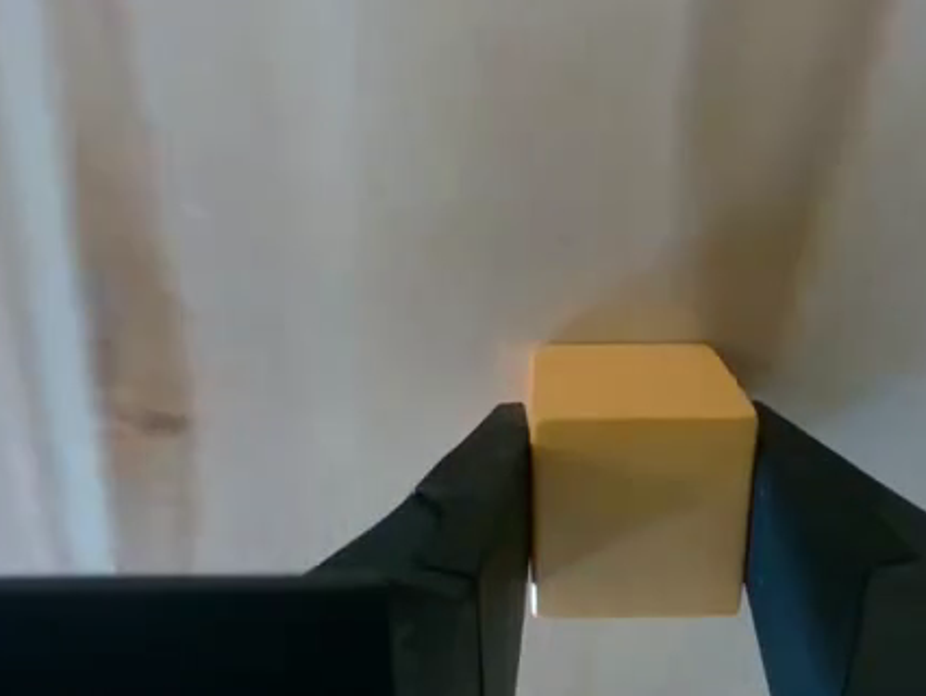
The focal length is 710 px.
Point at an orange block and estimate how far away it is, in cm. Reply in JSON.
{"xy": [642, 412], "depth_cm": 8.6}
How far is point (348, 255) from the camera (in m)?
0.106
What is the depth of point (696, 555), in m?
0.089
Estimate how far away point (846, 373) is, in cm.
11.2
